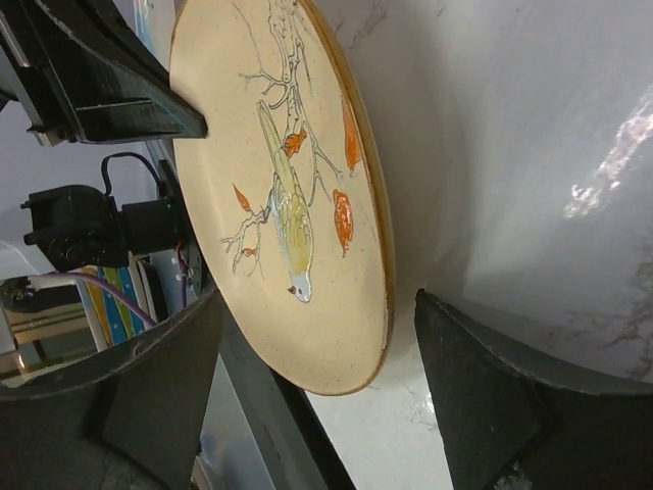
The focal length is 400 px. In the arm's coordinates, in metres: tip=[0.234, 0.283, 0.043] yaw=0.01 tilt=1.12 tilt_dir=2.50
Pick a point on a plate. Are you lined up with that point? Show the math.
Plate: at (284, 189)
Where the gripper would land if lowered vertically: (365, 289)
Gap right in the picture ~ -0.065 m
Gap up in the picture ~ 0.032 m
Picture right, in the arm's axes = (cos(yaw), sin(yaw)) = (cos(0.01), sin(0.01)) = (1.000, 0.010)
Picture up, in the arm's axes = (-sin(yaw), cos(yaw)) = (-0.010, 1.000)
Move = gap right * picture right + gap up * picture up = -0.065 * (1.000, 0.010) + 0.032 * (-0.010, 1.000) = (-0.065, 0.031) m
Target = tip + move = (0.234, 0.283) + (-0.065, 0.031) = (0.169, 0.314) m
Distance to move = sqrt((-0.065)**2 + 0.031**2) = 0.072 m
Lined up (within 0.02 m)? 0.072 >= 0.02, so no
